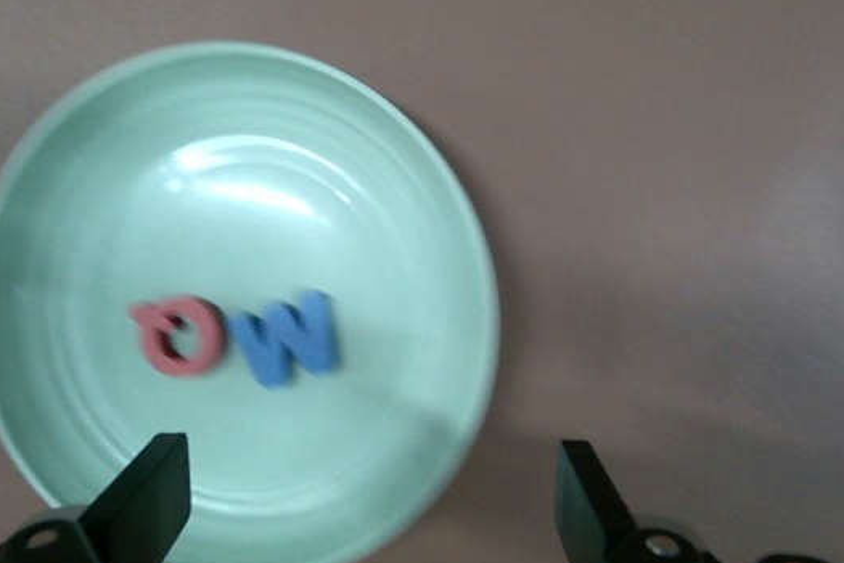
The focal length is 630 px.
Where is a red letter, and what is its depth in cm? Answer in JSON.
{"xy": [179, 338], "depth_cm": 25.2}
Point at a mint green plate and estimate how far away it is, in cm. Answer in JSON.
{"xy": [89, 179], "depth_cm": 24.7}
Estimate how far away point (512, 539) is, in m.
0.25
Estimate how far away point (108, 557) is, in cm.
11.4
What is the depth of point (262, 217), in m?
0.25
